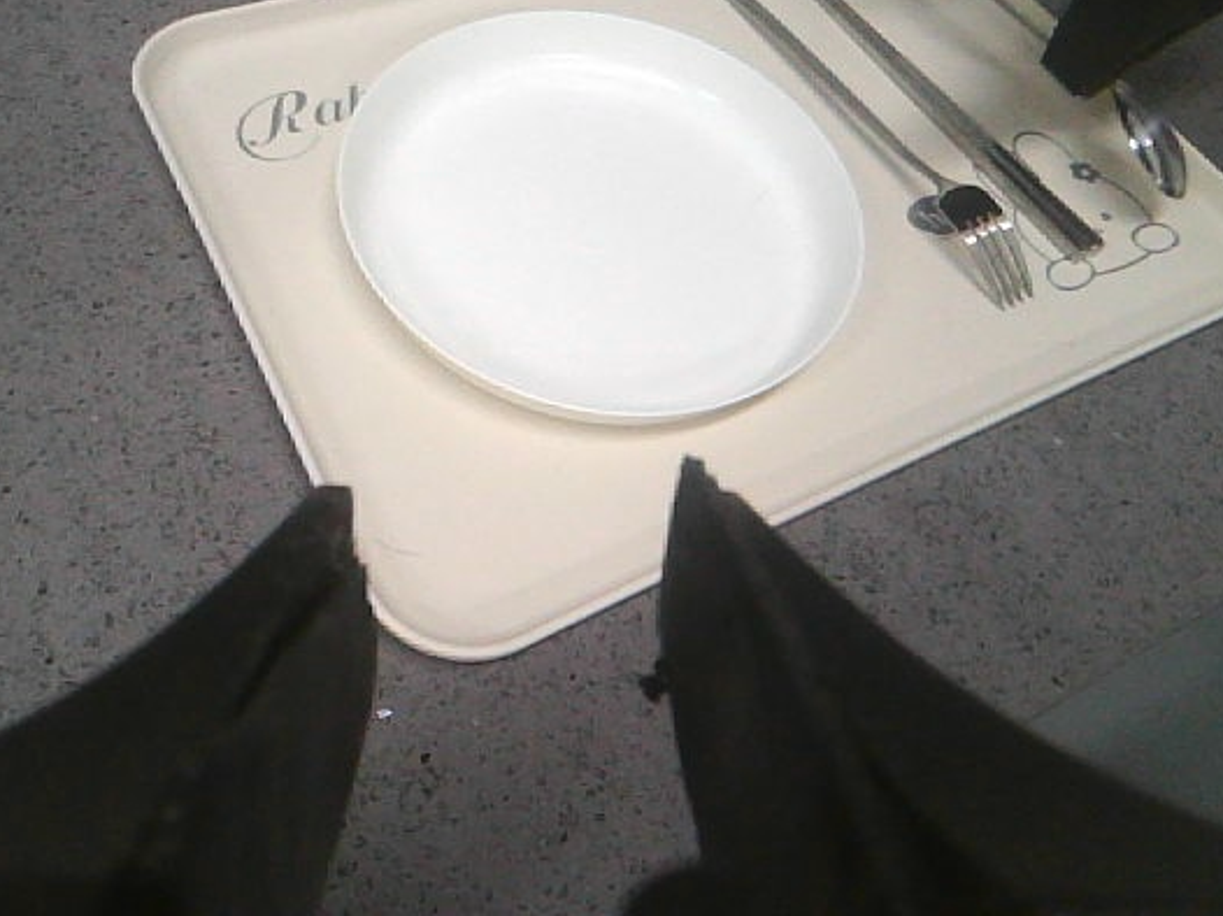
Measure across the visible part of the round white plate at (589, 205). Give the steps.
Physical size ≈ 18.1 cm
Edges: (362, 98), (832, 333)
Size in the image = √((832 − 362)² + (333 − 98)²) = 525 px
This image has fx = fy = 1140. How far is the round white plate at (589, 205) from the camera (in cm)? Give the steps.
Distance from the camera = focal length × physical size ÷ size in the image = 1140 × 18.1 ÷ 525 = 39.3 cm
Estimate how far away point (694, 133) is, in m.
0.44
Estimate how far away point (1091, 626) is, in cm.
34.0
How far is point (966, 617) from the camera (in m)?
0.34
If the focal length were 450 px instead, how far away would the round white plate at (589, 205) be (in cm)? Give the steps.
Distance from the camera = focal length × physical size ÷ size in the image = 450 × 18.1 ÷ 525 = 15.5 cm
